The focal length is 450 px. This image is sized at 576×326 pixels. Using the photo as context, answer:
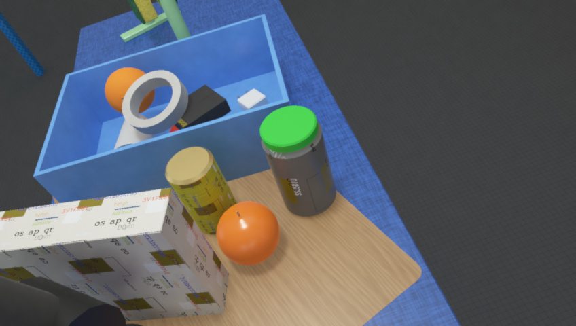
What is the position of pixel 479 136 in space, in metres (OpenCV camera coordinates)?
(0.658, -0.092, 1.529)

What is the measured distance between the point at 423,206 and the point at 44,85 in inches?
84.77

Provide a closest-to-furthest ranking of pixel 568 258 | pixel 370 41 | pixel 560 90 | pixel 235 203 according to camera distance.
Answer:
pixel 235 203, pixel 568 258, pixel 560 90, pixel 370 41

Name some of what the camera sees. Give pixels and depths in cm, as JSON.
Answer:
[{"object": "box", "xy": [203, 108], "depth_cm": 70.2}, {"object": "can", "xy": [200, 187], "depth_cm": 56.7}, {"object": "plug", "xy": [252, 100], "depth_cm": 79.9}, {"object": "jar", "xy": [299, 159], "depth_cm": 53.7}]

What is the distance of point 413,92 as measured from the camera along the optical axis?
1.754m

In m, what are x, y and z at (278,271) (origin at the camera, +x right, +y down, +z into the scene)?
(-0.013, 0.141, 0.581)

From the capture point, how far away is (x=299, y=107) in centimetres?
56.1

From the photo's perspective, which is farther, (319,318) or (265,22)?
(265,22)

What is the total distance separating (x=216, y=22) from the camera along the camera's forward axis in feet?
3.523

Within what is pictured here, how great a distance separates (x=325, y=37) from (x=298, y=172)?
5.659 feet

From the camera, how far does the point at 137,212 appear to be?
17.66 inches

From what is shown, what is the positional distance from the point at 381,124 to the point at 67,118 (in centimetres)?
116.9

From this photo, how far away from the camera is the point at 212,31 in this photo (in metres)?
0.799

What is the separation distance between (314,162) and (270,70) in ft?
1.240

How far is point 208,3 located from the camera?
1153mm

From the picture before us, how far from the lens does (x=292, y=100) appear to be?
810 millimetres

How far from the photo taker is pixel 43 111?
7.521 ft

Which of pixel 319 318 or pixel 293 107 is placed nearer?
pixel 319 318
